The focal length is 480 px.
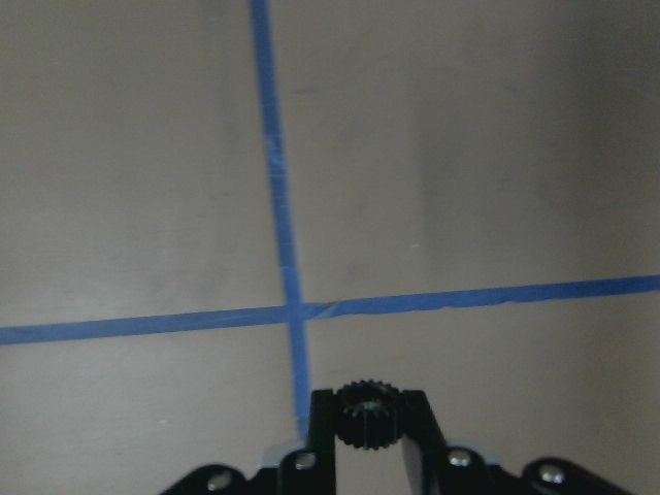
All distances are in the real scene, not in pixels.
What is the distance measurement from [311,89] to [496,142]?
4.14 inches

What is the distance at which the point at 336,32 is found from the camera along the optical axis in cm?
25.2

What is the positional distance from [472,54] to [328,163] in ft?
0.317

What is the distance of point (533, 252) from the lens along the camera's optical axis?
0.899ft

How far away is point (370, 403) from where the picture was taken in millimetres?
146

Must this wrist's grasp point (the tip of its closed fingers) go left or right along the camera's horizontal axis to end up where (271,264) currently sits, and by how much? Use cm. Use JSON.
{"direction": "left", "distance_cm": 4.5}

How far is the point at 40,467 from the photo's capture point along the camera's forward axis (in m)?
0.278

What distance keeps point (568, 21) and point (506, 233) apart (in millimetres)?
118

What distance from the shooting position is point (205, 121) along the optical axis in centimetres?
25.5

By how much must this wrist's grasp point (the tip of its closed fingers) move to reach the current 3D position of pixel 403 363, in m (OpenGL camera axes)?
(0.030, -0.010, -0.120)

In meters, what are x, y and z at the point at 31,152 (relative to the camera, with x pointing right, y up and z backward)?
(-0.159, 0.051, -0.253)

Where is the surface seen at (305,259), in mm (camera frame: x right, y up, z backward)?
(-15, -7, -268)

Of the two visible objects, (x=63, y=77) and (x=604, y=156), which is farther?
(x=604, y=156)

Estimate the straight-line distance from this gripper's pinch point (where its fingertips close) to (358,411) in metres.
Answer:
0.019

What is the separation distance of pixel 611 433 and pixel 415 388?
0.127 m

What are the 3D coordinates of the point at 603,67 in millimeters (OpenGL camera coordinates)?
(149, 99, -261)

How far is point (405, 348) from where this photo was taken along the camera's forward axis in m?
0.278

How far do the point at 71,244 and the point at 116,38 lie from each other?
0.366ft

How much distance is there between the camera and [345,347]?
0.277m

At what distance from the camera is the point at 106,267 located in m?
0.263

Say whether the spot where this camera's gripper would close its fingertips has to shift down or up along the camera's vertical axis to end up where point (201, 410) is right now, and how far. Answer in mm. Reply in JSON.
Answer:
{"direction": "down", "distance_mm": 37}

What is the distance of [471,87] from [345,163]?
0.079 metres

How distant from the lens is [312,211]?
0.868ft

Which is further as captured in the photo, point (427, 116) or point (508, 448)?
point (508, 448)

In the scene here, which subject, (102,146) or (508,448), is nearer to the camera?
(102,146)
